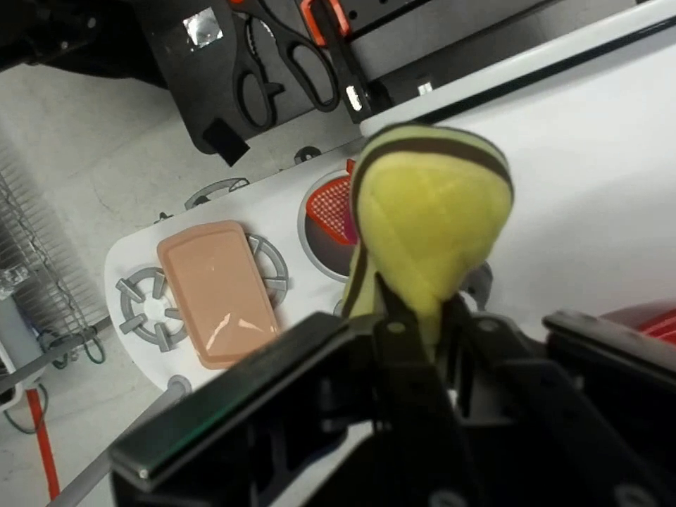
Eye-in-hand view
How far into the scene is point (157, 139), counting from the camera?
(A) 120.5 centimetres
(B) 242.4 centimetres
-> A
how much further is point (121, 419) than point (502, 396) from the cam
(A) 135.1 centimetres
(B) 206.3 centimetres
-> A
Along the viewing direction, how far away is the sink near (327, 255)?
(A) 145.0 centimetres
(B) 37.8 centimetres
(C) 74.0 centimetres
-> C
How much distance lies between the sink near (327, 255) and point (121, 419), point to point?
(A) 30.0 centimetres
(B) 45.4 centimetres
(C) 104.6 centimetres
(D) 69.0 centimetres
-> C
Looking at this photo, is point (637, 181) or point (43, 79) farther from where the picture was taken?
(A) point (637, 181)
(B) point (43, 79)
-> B
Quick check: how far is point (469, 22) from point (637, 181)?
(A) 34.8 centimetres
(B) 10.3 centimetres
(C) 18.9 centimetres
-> C
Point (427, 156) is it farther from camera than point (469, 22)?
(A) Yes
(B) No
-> B
